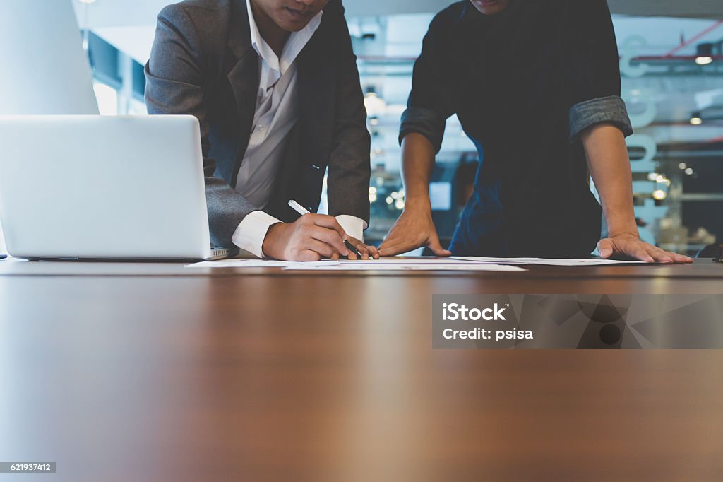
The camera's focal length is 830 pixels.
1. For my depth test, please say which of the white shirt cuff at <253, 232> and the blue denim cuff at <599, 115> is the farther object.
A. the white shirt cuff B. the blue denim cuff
B
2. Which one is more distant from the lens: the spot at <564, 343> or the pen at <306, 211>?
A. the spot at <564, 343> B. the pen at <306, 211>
B
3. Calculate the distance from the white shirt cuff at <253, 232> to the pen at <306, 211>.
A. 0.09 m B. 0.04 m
A
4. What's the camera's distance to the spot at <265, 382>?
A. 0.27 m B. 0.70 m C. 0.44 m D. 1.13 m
B
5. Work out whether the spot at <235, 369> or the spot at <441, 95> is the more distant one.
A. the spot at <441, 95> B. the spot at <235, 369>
A
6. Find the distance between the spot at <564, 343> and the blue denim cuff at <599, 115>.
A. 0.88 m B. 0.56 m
A
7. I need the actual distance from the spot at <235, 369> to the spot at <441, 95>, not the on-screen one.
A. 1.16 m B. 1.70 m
A
